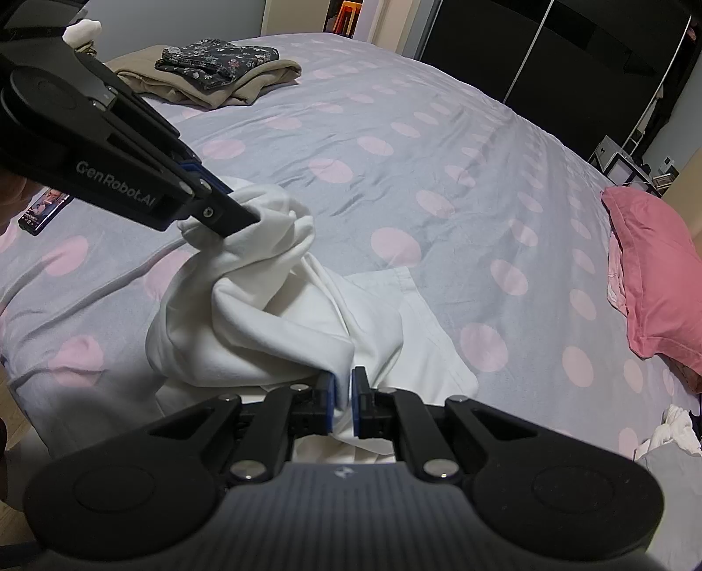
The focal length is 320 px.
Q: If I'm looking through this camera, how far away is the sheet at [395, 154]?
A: 23.8 in
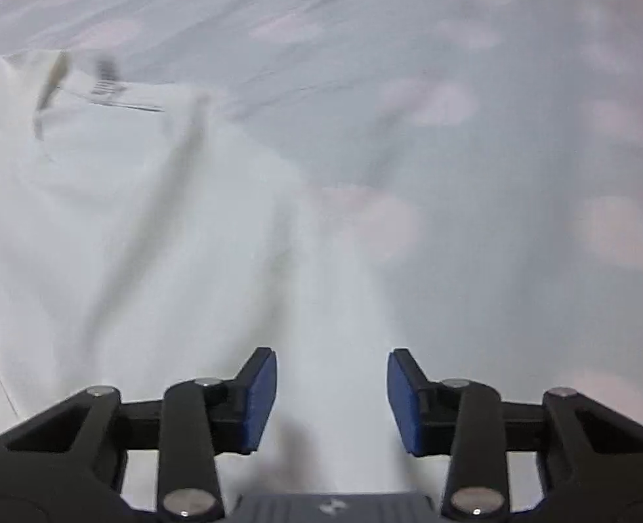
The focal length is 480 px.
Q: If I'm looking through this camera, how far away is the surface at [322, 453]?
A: 7.7 in
